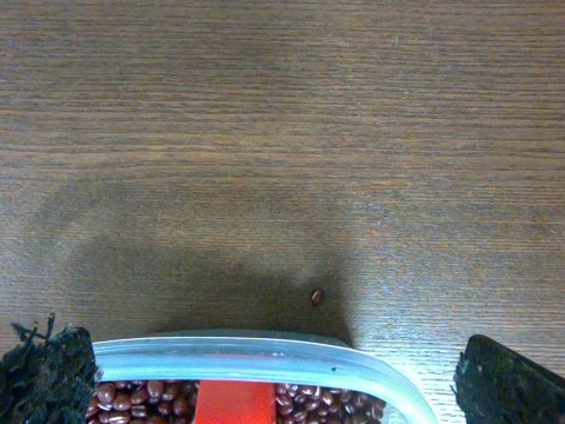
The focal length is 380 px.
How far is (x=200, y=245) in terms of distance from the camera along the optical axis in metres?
0.201

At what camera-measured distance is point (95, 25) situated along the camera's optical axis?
0.637ft

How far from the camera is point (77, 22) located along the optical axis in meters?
0.194

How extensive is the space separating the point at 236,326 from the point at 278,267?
3.9cm

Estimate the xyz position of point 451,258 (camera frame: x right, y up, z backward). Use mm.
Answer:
(88, -24, -199)

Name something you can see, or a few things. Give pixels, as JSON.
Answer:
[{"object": "clear tub", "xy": [260, 351]}]

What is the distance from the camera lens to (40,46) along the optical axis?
0.195m

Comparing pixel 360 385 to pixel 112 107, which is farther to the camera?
pixel 112 107

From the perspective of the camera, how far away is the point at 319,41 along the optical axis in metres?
0.192

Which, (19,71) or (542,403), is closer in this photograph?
(542,403)

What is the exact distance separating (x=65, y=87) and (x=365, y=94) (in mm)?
155

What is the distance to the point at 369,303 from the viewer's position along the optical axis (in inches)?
7.91

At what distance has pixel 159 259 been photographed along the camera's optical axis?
201 millimetres

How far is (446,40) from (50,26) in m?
0.203

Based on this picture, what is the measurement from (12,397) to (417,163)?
0.183 m

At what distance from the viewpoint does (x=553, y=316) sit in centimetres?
20.0

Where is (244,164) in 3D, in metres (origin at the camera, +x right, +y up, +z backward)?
(-0.020, 0.025, -0.197)

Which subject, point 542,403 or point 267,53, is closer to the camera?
point 542,403
